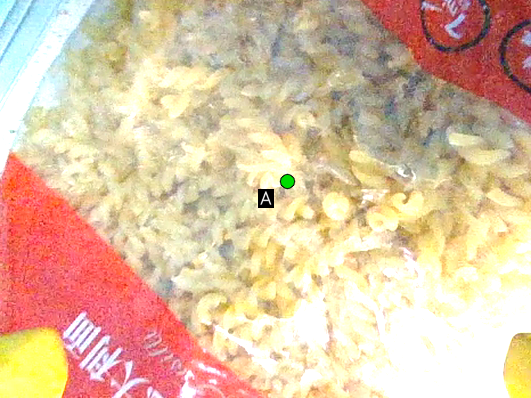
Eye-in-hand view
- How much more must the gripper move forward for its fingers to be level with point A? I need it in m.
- 0.040 m.
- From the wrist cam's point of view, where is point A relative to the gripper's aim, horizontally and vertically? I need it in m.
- 0.001 m to the right and 0.021 m up.
